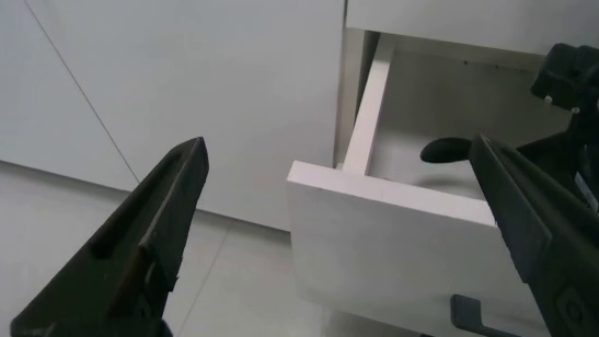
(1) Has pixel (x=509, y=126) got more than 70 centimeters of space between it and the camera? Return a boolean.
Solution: False
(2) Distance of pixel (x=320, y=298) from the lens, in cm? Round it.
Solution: 35 centimeters.
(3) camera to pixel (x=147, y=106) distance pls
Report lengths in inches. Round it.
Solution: 18 inches.
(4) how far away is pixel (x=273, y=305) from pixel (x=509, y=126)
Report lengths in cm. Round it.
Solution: 45 centimeters.
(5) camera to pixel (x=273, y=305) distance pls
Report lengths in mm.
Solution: 596 millimeters.
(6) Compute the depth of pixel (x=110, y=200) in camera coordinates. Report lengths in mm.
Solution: 763 millimeters.
